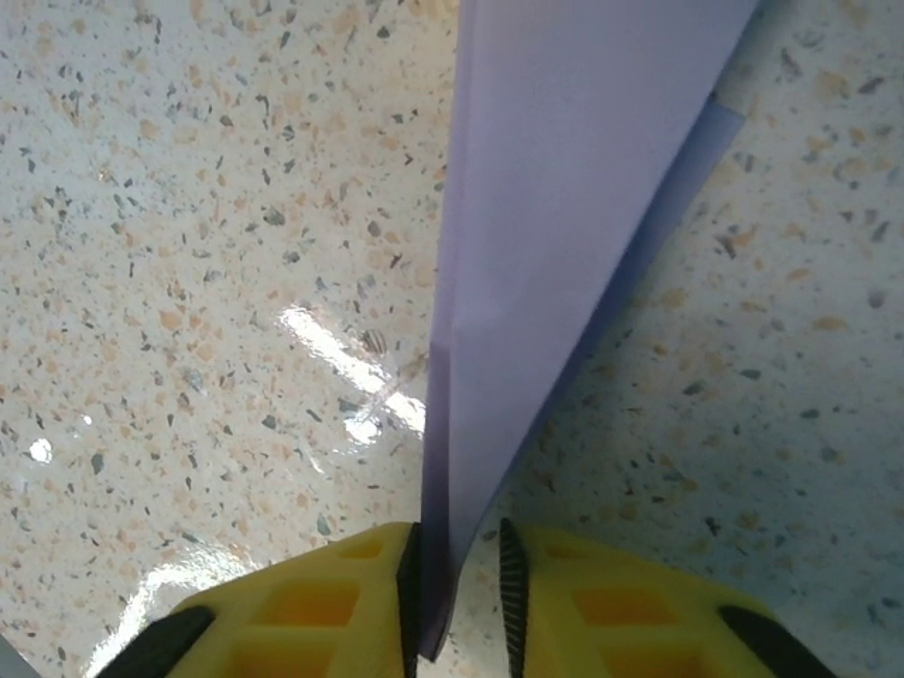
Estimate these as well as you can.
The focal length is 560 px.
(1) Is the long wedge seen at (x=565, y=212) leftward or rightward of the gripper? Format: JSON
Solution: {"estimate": "right"}
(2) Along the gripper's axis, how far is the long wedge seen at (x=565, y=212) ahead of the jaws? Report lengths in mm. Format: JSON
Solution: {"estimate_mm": 11}
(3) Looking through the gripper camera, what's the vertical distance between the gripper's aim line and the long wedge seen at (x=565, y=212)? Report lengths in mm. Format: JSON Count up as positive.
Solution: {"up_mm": 54}
